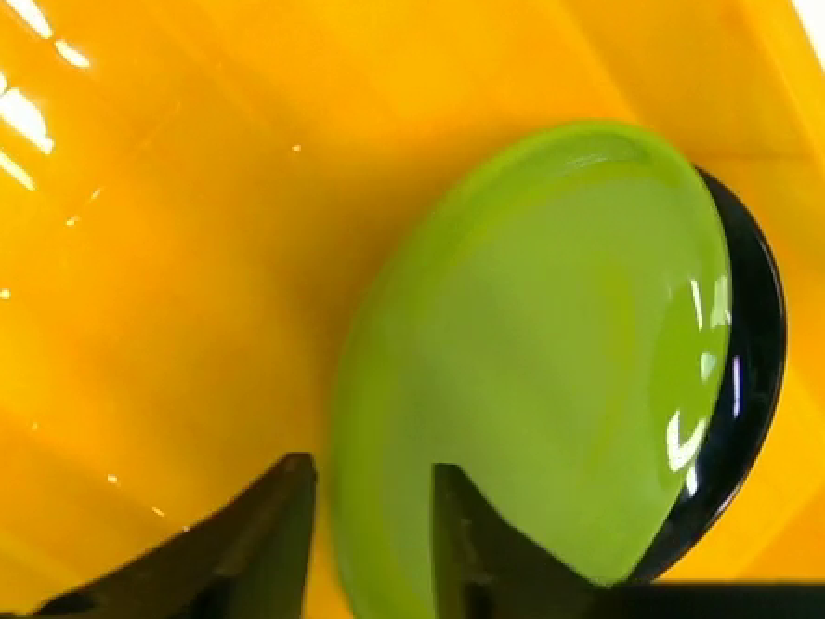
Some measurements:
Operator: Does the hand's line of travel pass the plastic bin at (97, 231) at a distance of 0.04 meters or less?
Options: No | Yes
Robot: No
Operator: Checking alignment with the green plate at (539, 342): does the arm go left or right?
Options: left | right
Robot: right
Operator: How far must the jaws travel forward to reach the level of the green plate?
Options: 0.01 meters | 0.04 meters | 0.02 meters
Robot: 0.04 meters
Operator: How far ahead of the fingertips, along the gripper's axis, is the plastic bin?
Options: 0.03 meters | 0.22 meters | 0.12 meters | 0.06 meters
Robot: 0.06 meters
